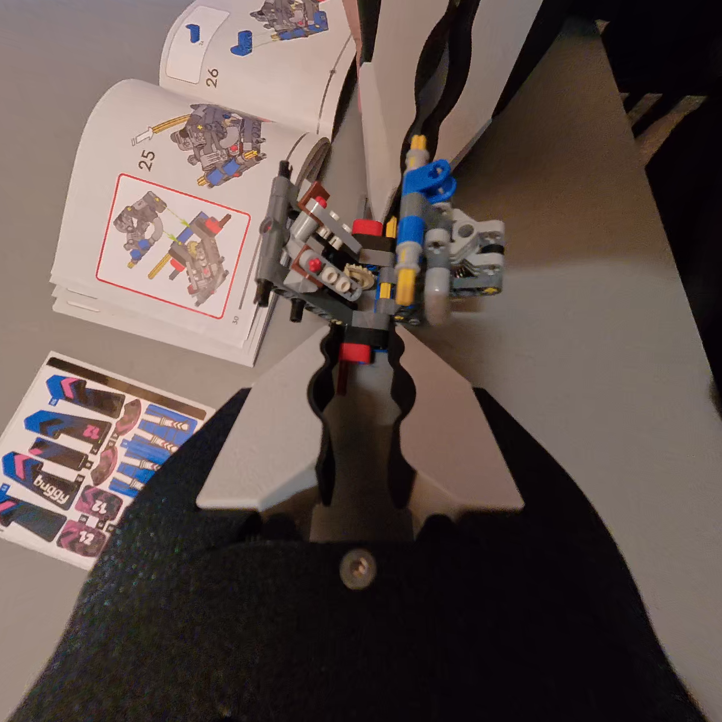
What's the range from the camera to the spot at (235, 83)? Measure in centimeters.
Approx. 17.1 cm.
The spot at (680, 405) — depth? Measure in centimeters.
Approx. 15.3 cm.
From where this photo was taken, how far away is the spot at (498, 523)? Measure in centimeters.
Approx. 6.0 cm.
